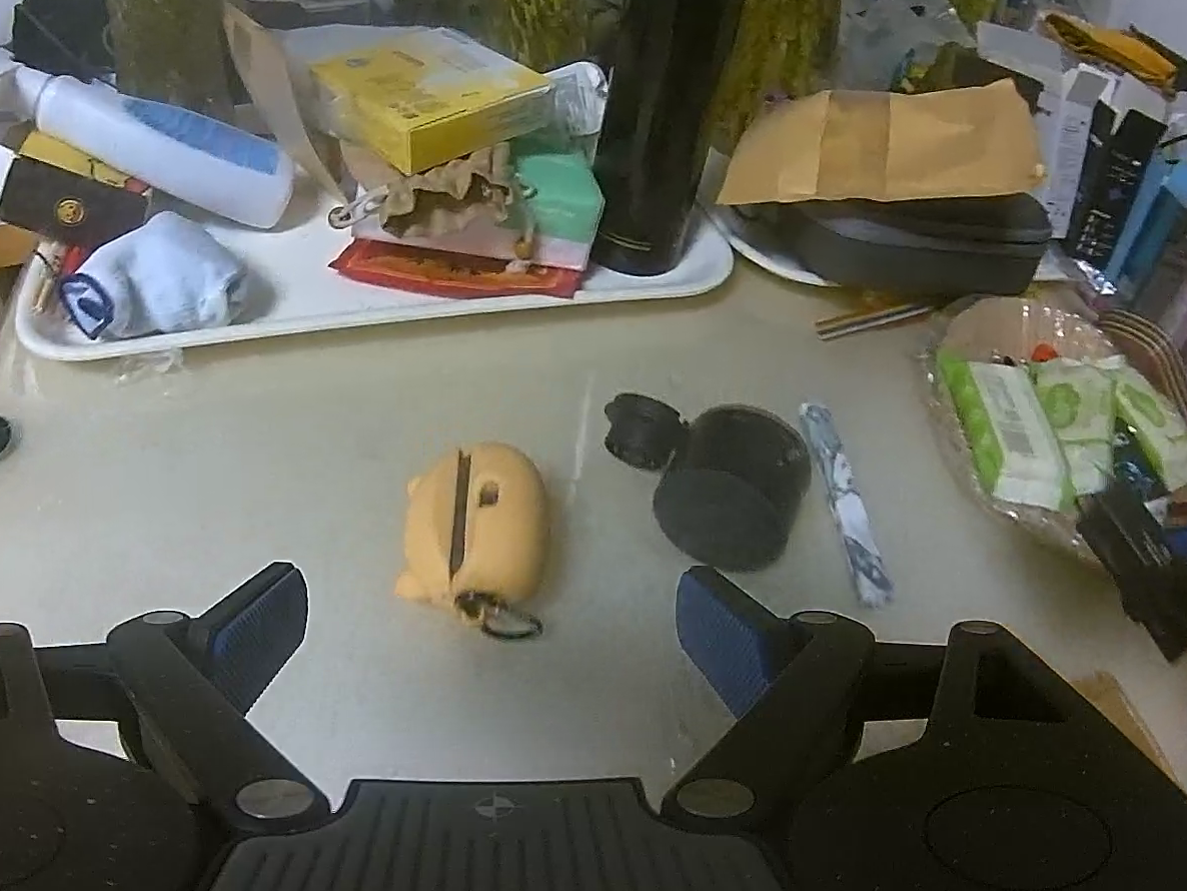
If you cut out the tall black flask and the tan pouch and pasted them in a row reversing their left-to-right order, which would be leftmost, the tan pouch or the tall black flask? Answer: The tall black flask.
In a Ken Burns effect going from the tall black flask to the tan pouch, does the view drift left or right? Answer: Left.
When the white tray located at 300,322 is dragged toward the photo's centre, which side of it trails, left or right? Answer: Left.
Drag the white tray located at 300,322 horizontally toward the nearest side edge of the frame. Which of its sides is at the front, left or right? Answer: Left.
